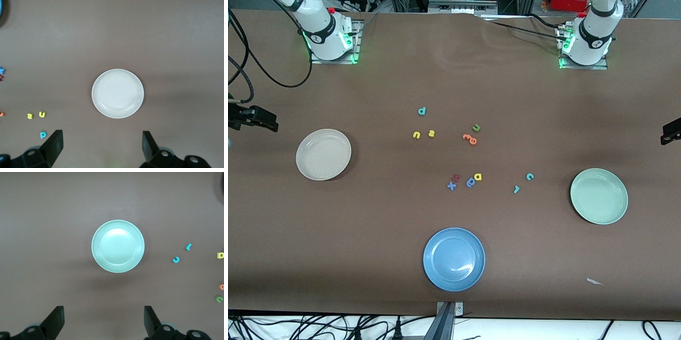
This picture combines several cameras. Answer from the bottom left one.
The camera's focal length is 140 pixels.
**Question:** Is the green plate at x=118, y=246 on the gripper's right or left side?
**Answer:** I'd say right.

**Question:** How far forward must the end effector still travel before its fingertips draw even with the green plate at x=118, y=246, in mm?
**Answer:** Something like 364 mm.

